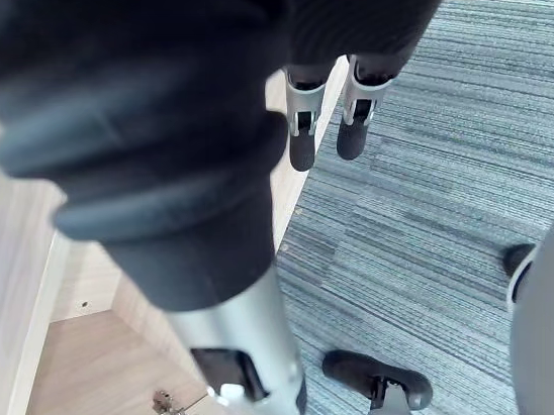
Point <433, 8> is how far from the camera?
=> It's 3.3 in away.
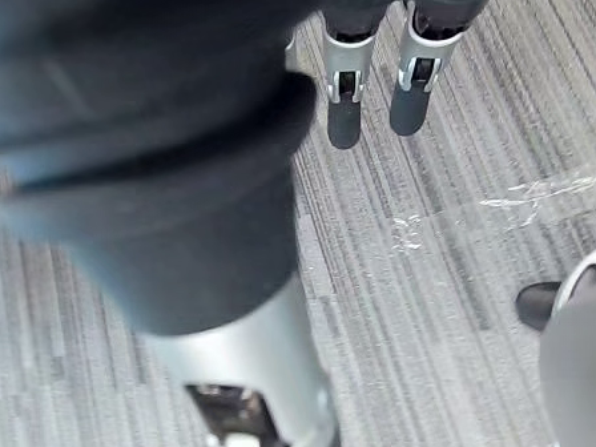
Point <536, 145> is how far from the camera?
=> It's 19.6 in away.
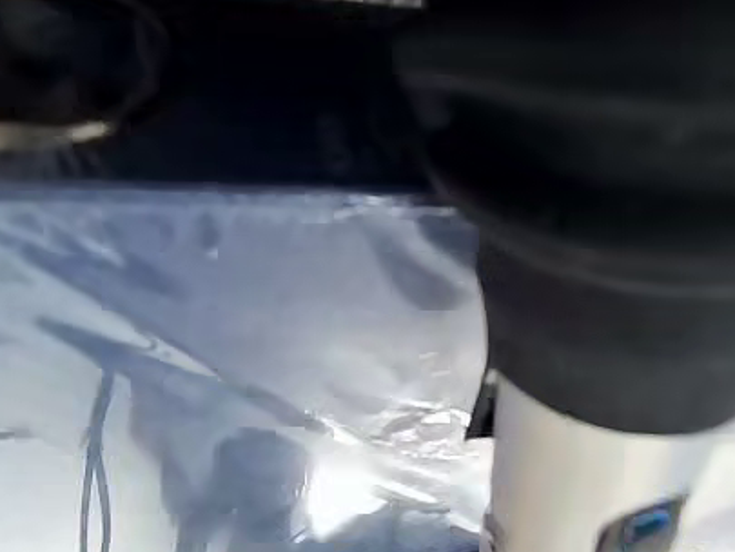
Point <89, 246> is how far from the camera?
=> It's 2.6 in away.
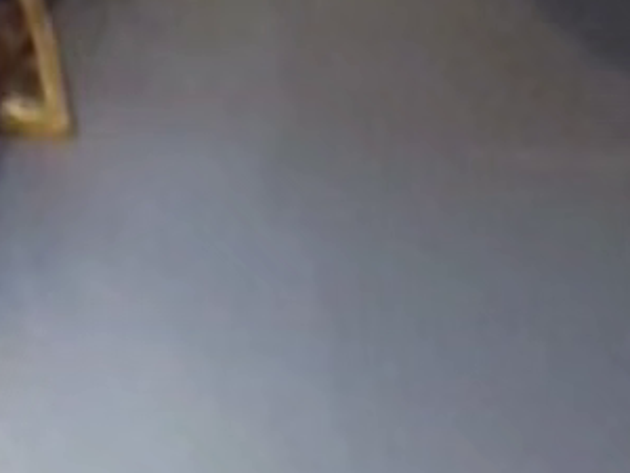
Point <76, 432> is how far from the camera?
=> It's 3.8 in away.
